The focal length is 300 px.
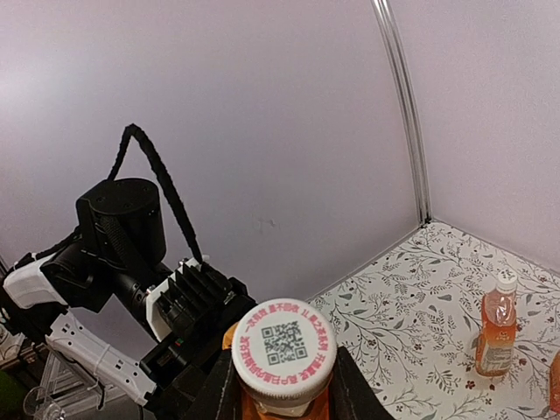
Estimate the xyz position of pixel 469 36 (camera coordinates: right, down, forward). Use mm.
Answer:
(375, -343, 444)

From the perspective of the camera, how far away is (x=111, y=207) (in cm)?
19.7

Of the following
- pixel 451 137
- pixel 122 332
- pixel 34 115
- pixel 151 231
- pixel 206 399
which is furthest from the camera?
pixel 451 137

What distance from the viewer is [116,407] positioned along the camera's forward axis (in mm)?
513

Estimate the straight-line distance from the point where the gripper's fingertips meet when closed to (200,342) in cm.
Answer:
10.7

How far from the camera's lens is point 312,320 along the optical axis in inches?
3.08

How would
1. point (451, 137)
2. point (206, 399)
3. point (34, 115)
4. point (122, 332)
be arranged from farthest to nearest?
1. point (451, 137)
2. point (122, 332)
3. point (34, 115)
4. point (206, 399)

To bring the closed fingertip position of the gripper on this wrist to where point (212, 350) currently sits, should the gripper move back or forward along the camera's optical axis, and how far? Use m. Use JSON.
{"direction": "forward", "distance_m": 0.085}

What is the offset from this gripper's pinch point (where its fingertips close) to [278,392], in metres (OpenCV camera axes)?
(-0.002, -0.007, -0.029)

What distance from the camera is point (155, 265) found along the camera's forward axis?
0.744 feet

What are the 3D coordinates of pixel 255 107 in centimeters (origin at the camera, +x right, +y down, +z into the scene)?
(-5.2, -19.9, 56.4)

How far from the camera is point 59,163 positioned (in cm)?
43.8

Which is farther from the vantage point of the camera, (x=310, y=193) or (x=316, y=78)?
(x=310, y=193)

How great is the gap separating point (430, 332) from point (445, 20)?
63.0cm

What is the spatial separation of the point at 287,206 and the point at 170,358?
499 mm

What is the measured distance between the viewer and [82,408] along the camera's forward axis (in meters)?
0.52

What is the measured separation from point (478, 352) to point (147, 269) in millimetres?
497

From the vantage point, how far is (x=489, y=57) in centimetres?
42.8

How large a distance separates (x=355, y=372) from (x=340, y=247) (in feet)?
2.24

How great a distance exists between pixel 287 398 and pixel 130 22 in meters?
0.60

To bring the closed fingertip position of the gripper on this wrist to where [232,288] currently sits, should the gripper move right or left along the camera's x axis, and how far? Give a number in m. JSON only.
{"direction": "left", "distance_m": 0.038}

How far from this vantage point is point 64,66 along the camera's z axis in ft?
1.30

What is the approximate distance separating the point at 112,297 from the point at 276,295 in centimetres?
38.3

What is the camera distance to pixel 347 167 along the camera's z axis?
27.12 inches

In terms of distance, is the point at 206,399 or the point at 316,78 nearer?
the point at 206,399

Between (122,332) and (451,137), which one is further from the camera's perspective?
(451,137)

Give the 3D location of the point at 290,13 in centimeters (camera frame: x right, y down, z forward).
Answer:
(1.8, -40.4, 52.9)
